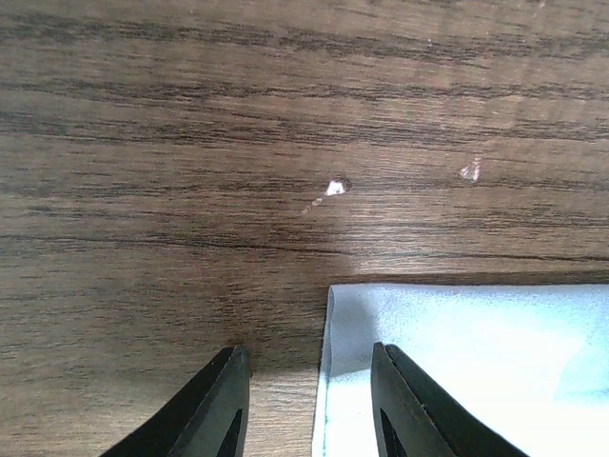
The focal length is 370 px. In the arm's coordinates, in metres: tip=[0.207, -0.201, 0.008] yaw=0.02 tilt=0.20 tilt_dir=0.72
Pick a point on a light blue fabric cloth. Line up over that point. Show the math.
Light blue fabric cloth: at (519, 352)
Where the gripper would land: (308, 357)
Offset right in the image ≈ 0.063 m
Offset up in the image ≈ -0.006 m
Image right, in the arm's axes = (cos(yaw), sin(yaw)) = (cos(0.02), sin(0.02)) = (1.000, 0.020)
Image up, in the arm's axes = (-sin(yaw), cos(yaw)) = (-0.020, 1.000)
Move = offset right × image right + offset up × image up = 0.063 × (1.000, 0.020) + (-0.006) × (-0.020, 1.000) = (0.063, -0.005) m
Target = tip + move = (0.207, -0.201) + (0.063, -0.005) = (0.270, -0.206) m
Distance to move = √(0.063² + (-0.005)²) = 0.063 m
Lined up already (within 0.02 m)? 0.063 ≥ 0.02, so no
